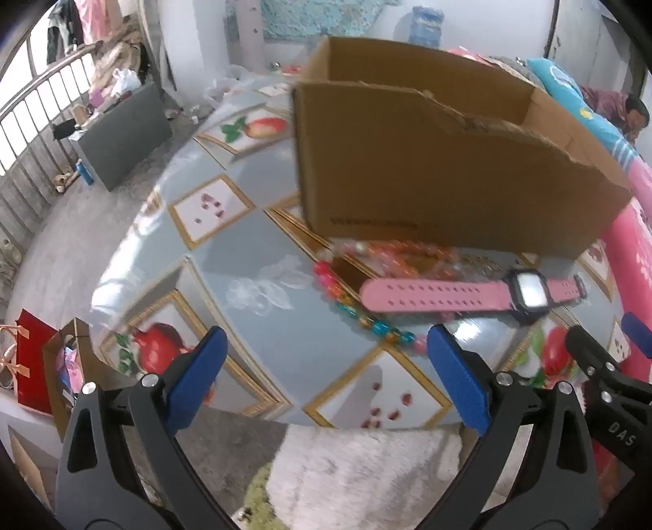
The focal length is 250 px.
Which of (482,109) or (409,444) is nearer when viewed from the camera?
(409,444)

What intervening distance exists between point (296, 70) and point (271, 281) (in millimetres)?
532

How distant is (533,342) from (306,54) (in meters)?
2.296

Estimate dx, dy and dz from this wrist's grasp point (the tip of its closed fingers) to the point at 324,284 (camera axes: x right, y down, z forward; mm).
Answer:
(-2, -18, 42)

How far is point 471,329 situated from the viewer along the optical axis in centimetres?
15.2

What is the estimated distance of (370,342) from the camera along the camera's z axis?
15.0 centimetres

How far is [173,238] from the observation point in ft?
0.644

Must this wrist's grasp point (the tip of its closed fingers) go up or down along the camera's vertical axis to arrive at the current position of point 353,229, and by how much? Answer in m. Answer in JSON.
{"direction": "up", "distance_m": 0.058}

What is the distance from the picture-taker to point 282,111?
0.320 meters

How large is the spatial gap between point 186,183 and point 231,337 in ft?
0.612

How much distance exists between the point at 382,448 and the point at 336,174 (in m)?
0.172

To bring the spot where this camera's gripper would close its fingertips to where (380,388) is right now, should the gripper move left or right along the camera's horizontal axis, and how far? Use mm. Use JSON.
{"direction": "right", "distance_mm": 32}

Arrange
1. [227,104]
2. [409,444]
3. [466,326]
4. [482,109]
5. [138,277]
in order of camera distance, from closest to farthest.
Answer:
[409,444], [466,326], [138,277], [482,109], [227,104]

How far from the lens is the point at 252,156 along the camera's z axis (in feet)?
0.844

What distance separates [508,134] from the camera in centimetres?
10.7

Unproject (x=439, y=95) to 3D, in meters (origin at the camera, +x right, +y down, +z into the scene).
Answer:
(0.155, -0.229, 0.268)

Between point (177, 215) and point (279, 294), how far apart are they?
0.458 ft

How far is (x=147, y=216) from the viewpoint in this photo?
21.2 cm

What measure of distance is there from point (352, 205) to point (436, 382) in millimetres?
133

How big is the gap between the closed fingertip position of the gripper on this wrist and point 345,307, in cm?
3.5

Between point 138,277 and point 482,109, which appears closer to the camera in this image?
point 138,277

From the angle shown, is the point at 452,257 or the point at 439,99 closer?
the point at 452,257

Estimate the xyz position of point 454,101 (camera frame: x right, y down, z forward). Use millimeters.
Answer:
(181, -226, 272)

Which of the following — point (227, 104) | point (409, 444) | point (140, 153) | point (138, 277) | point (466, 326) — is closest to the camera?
point (409, 444)

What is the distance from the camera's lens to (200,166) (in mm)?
253

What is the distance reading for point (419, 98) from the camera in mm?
101

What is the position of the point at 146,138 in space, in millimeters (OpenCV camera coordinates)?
(-1084, -726, 1063)
